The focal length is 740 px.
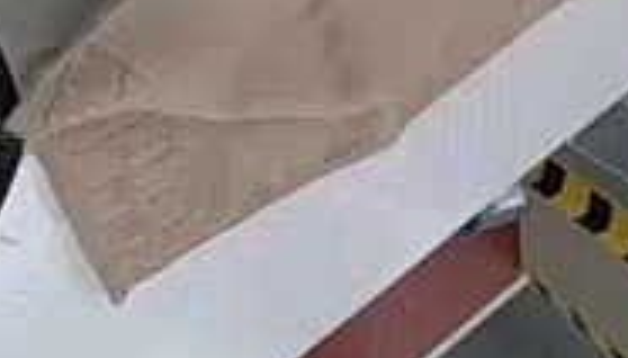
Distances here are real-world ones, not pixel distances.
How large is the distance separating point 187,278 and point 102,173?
0.412 ft

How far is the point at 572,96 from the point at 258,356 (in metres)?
0.36

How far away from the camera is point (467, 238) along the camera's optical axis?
2.71 metres

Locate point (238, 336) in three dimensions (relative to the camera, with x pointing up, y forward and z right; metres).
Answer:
(-0.121, 0.574, -0.060)

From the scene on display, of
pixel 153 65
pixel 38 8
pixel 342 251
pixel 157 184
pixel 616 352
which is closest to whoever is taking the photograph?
pixel 38 8

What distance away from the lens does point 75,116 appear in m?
0.35

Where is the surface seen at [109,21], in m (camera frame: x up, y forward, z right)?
(0.073, 0.333, -0.096)

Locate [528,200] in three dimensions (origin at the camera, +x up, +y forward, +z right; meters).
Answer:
(-0.073, 2.665, 0.753)

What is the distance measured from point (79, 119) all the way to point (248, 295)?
0.24m

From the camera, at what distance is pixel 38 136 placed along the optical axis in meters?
0.35

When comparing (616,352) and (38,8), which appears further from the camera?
(616,352)

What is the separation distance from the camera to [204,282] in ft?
1.67

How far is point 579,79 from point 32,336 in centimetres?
49.5

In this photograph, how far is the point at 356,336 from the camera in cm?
264.4

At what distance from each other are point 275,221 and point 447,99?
160mm

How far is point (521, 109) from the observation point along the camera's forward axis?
0.63m

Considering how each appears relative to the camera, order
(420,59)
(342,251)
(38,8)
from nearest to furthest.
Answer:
(38,8)
(420,59)
(342,251)

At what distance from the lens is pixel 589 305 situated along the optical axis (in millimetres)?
2819

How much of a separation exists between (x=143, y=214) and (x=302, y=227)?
0.476 feet

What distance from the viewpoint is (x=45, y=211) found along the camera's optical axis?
1.270 ft

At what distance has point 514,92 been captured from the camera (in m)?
0.61

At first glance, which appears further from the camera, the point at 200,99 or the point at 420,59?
the point at 420,59
